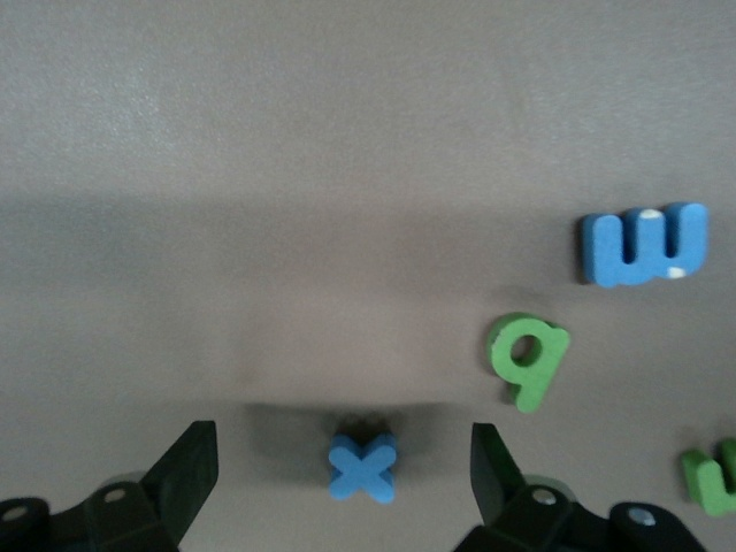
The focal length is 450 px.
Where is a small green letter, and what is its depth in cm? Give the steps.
Pixel: (530, 374)
Edges: (487, 343), (553, 375)
Apparent span = sqrt((553 - 487)^2 + (375 - 343)^2) = 73 px
Physical span ≈ 2.6 cm
Distance from the camera = focal length * physical span / apparent span = 450 * 2.6 / 73 = 16.0 cm
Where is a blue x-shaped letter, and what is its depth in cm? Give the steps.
Pixel: (361, 468)
Edges: (335, 468), (389, 468)
Apparent span = 389 - 335 = 54 px
Physical span ≈ 1.9 cm
Distance from the camera = focal length * physical span / apparent span = 450 * 1.9 / 54 = 15.8 cm
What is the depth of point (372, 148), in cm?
14.1
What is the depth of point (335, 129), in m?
0.140
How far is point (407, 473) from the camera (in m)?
0.167
